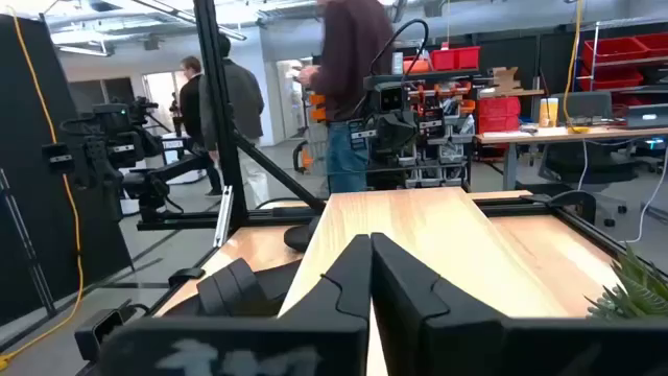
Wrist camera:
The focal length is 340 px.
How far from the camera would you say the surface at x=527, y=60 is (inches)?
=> Its depth is about 148.0 inches.
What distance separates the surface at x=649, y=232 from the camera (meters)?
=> The depth is 2.293 meters.
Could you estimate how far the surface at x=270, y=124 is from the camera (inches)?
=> The depth is 194.7 inches.
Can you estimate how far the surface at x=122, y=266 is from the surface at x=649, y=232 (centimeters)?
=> Just about 352.0 centimeters.
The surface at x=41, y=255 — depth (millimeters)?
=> Close to 1727 millimeters.
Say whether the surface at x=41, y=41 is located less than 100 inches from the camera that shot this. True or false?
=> true
